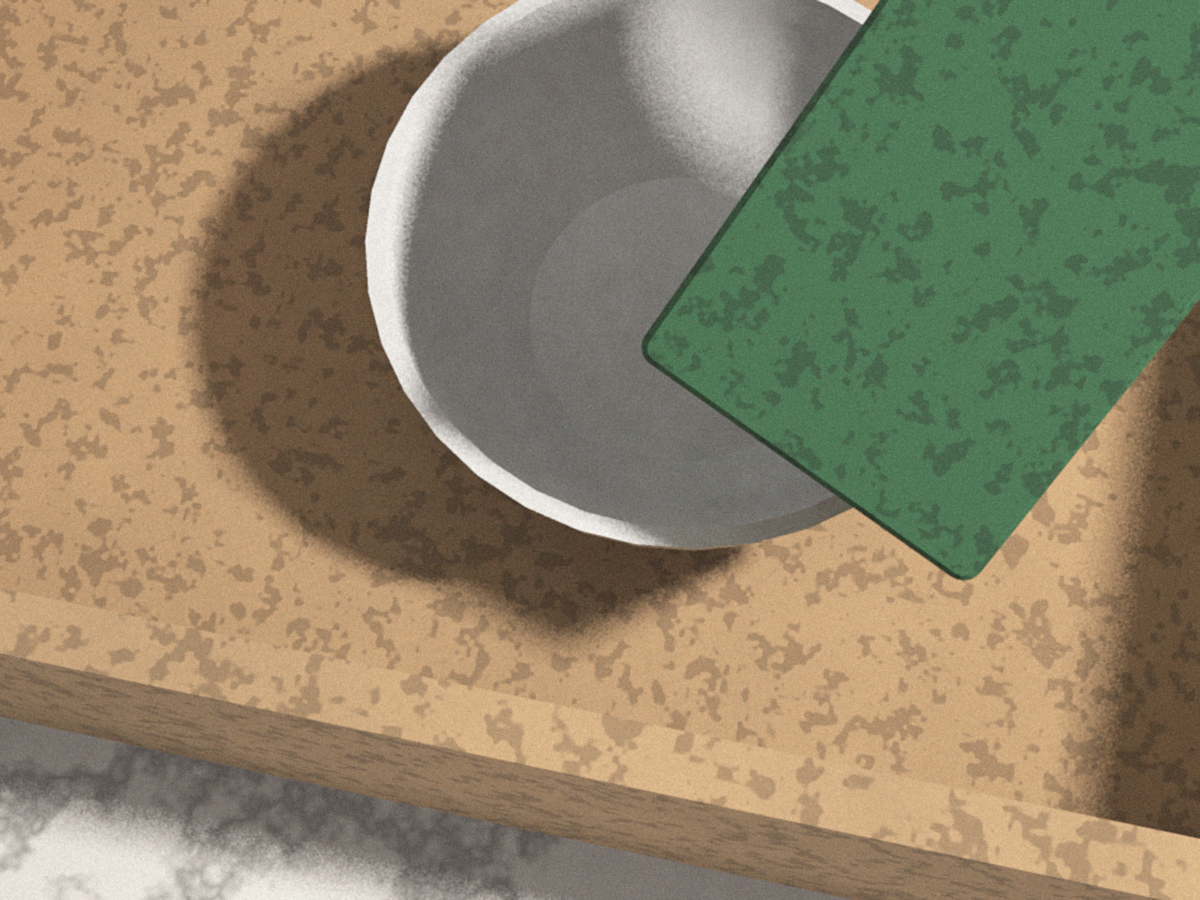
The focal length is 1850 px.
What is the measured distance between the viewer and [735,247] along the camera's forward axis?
246 millimetres

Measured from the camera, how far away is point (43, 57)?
349 mm

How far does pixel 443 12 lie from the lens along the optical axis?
351 mm

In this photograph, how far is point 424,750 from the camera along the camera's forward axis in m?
0.242

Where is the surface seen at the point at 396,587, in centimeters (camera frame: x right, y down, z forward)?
(-3.5, 2.3, 31.6)

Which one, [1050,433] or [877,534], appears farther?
[877,534]

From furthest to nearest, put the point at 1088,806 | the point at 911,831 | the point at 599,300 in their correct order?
the point at 599,300, the point at 1088,806, the point at 911,831

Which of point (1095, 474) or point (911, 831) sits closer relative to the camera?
point (911, 831)

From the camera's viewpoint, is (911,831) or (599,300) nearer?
(911,831)

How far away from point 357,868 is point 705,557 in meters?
0.078

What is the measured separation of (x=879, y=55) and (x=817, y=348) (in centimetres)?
3.9

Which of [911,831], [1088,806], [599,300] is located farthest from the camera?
[599,300]

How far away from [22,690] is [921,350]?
13.9 cm

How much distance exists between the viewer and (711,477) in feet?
1.029

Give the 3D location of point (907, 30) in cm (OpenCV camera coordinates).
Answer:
(3.9, -5.3, 23.6)

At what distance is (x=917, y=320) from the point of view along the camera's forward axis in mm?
244

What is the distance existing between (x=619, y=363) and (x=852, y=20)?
0.230 feet

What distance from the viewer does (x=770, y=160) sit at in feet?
0.798

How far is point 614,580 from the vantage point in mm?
316

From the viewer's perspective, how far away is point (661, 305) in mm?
327

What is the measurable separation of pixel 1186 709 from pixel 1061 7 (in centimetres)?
13.0

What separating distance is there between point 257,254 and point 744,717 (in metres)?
0.121

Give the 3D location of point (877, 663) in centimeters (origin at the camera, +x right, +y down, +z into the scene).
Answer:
(4.7, 3.6, 31.1)
